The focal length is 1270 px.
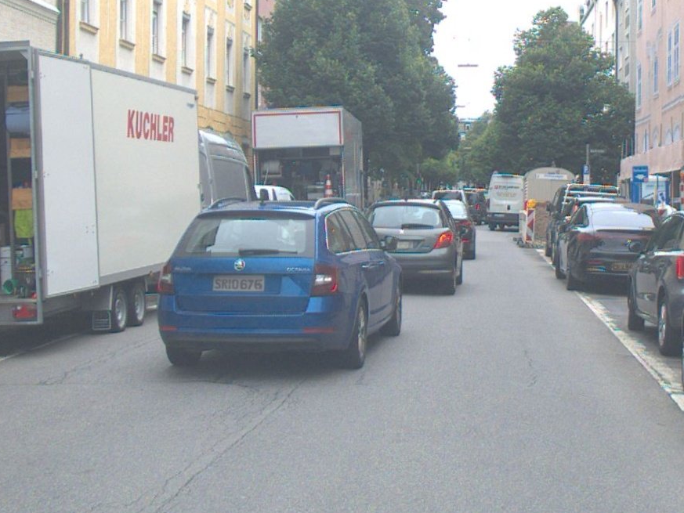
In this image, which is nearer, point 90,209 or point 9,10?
point 90,209

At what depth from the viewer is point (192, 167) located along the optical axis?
1746cm

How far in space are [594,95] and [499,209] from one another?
9836mm

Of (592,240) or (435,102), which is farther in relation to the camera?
(435,102)

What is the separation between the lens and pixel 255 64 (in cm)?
5819

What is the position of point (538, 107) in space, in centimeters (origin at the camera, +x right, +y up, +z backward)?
(1036, 750, -6615)

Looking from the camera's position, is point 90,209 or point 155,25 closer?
point 90,209

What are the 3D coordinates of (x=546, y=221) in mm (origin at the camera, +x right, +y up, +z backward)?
(6816, 1115, -41891)

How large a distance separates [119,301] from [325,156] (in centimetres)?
2265

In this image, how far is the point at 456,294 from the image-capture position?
1983 cm

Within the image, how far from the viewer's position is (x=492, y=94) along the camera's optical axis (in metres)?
70.0

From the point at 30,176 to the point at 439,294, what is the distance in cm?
759

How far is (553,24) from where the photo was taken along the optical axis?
69631 millimetres

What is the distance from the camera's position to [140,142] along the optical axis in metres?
15.2

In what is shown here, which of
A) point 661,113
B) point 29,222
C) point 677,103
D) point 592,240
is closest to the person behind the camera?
point 29,222

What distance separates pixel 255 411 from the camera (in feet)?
30.5

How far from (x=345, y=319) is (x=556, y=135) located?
56808 millimetres

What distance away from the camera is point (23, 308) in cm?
1220

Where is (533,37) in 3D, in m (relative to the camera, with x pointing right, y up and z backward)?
(10.67, 11.66, -69.75)

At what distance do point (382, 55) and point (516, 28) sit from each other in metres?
18.5

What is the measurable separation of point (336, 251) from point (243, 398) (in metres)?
1.44

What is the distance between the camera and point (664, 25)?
50492 mm

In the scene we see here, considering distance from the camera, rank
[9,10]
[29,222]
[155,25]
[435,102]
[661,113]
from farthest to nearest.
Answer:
1. [435,102]
2. [661,113]
3. [155,25]
4. [9,10]
5. [29,222]
